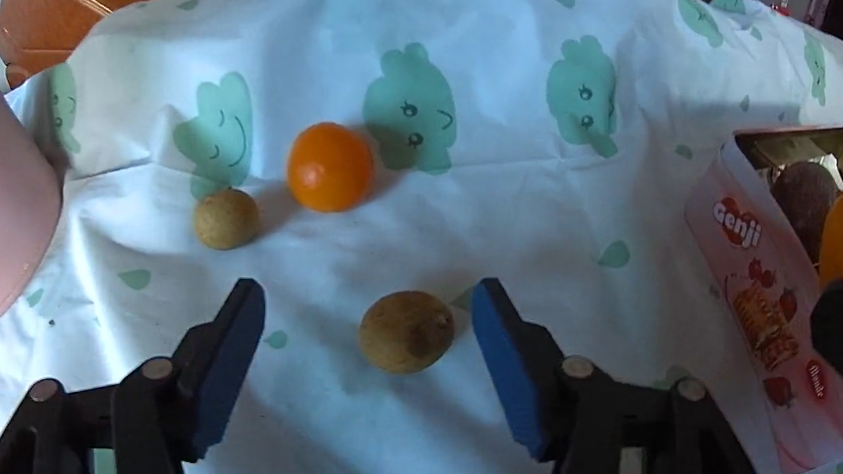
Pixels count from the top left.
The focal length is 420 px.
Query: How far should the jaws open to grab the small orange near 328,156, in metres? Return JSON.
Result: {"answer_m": 0.034}
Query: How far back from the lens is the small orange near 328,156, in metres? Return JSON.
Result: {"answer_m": 0.162}
